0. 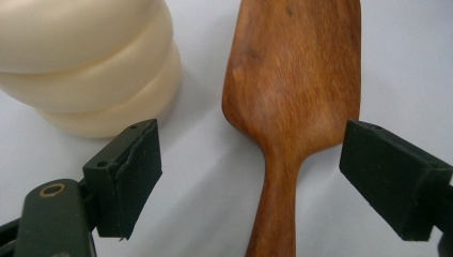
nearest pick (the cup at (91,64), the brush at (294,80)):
cup
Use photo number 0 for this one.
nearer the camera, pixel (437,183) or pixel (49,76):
pixel (437,183)
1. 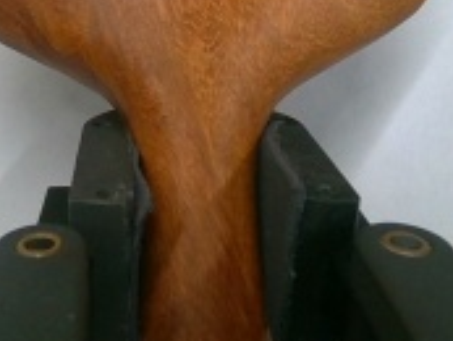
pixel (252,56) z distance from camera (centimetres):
8.2
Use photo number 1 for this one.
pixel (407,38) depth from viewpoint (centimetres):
13.2
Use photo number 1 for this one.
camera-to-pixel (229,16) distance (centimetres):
8.0
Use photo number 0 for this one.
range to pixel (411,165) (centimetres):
6.6
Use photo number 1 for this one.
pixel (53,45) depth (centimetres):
8.0
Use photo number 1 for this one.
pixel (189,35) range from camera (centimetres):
7.9
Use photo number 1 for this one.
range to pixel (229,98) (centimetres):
8.2
